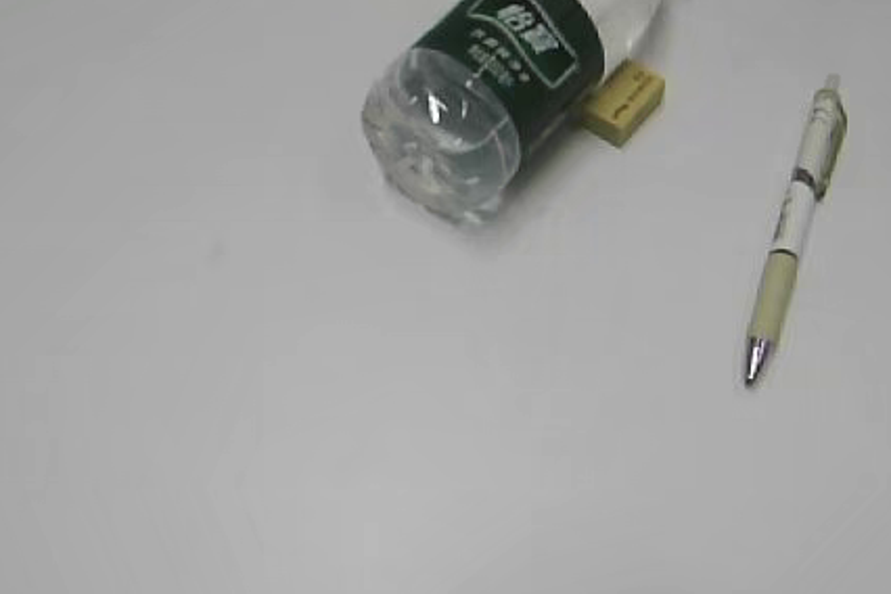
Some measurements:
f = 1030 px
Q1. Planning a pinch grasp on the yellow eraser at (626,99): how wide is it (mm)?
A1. 21

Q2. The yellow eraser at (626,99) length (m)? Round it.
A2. 0.03

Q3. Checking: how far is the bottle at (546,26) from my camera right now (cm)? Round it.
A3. 37

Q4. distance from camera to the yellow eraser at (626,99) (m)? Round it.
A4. 0.41

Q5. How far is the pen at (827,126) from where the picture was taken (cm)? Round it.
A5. 41

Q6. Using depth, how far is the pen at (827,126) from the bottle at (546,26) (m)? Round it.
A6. 0.12

